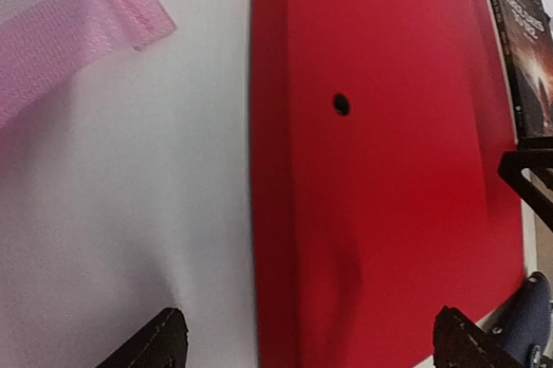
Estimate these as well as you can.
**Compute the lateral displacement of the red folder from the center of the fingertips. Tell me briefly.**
Approximately 29 mm to the right.

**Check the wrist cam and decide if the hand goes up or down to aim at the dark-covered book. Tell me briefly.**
Needs to go up.

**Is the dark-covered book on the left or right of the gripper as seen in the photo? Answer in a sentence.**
I'm going with right.

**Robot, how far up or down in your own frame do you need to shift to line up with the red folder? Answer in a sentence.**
Offset is 1 mm up.

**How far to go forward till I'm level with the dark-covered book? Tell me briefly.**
About 270 mm along the axis.

